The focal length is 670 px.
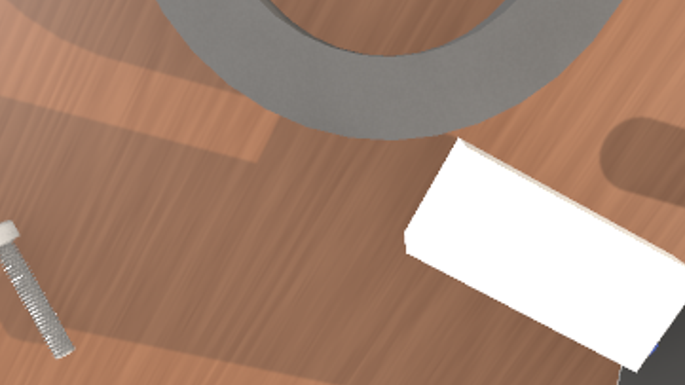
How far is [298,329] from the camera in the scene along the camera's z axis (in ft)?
0.616

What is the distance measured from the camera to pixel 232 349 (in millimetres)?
190

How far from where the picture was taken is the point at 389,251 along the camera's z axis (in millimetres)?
181

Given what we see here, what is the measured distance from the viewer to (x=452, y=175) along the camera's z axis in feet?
0.514

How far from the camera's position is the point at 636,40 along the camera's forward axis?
0.546ft

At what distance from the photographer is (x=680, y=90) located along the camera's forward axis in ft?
0.551

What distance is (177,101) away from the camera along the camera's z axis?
17.7 cm

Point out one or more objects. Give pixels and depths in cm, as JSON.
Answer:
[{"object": "bolt", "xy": [27, 285], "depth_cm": 18.4}, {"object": "block", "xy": [549, 256], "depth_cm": 15.9}]

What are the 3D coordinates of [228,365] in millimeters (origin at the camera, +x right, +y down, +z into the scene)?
(-32, 50, 191)

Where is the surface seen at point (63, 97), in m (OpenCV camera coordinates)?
(-0.071, -0.024, 0.179)

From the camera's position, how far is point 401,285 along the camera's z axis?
183 millimetres
